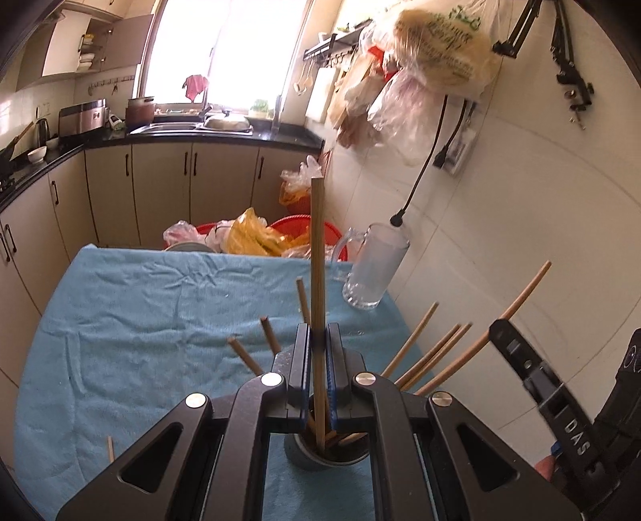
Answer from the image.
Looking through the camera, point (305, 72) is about 1279 millimeters away.
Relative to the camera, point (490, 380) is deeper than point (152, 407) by 141 millimeters.
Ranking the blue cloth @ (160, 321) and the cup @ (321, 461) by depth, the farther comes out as the blue cloth.
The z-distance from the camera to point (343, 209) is 1004 millimeters.
